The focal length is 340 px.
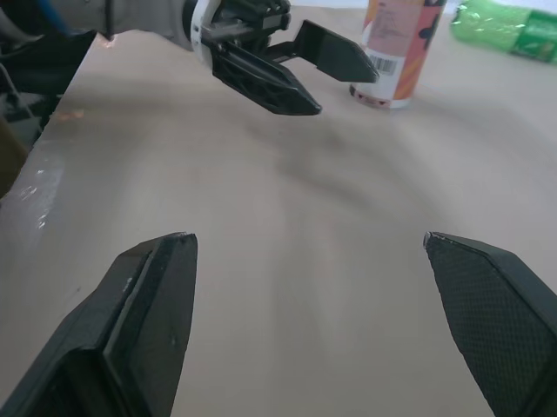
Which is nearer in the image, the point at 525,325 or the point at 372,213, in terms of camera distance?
the point at 525,325

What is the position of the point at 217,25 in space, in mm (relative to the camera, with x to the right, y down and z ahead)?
(-42, -125, 229)

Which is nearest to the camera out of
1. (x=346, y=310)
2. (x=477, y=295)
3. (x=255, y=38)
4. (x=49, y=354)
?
(x=49, y=354)

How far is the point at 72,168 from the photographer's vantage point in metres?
0.25

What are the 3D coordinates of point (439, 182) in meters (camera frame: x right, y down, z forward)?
(0.123, -0.021, 0.260)

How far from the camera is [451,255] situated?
0.09m

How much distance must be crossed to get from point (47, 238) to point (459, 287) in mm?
221

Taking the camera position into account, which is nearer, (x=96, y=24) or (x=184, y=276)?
(x=184, y=276)

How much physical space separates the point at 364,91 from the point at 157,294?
12.85 inches

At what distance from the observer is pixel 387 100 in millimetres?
338

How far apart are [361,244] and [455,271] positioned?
0.12 meters

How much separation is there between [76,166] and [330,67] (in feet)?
0.69

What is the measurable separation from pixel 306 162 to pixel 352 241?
0.08 meters

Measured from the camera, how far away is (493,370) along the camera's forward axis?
0.07m

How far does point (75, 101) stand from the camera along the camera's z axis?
0.31 metres

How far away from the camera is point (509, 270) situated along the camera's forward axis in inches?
2.74

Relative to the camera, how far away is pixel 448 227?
0.735ft

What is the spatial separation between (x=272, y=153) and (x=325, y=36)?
0.10m

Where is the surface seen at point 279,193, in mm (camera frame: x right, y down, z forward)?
(0, -11, 241)

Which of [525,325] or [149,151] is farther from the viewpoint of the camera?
[149,151]

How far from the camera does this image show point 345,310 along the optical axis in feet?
0.58

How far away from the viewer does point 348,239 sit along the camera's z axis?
212 millimetres

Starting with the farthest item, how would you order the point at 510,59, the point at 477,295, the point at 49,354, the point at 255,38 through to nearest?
the point at 510,59 → the point at 255,38 → the point at 477,295 → the point at 49,354
